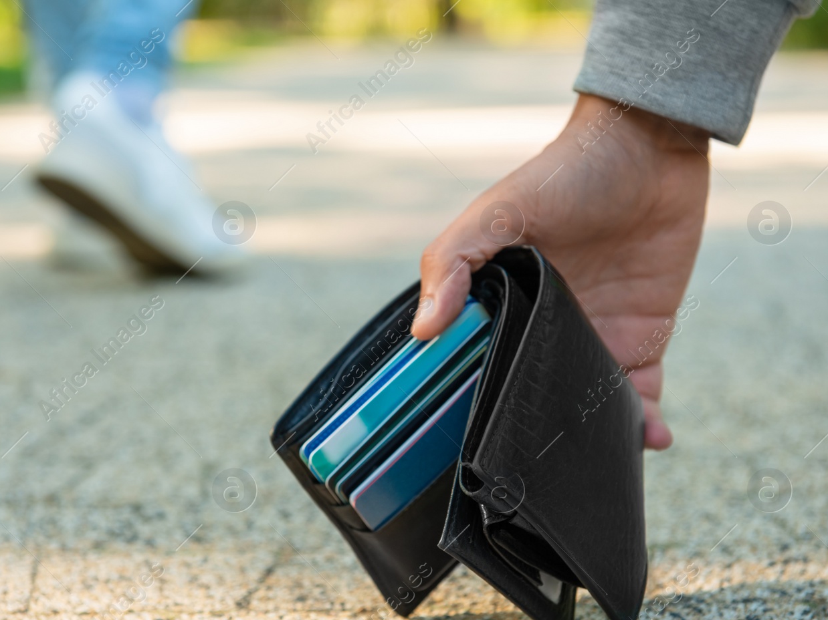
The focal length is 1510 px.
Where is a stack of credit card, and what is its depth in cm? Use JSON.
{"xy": [402, 421], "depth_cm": 45.5}
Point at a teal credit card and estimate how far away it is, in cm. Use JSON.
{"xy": [389, 393], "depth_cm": 45.4}
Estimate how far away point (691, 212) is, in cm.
53.2
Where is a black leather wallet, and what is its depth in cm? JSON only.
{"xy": [510, 461], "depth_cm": 42.0}
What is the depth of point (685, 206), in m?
0.530
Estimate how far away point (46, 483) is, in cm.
62.9
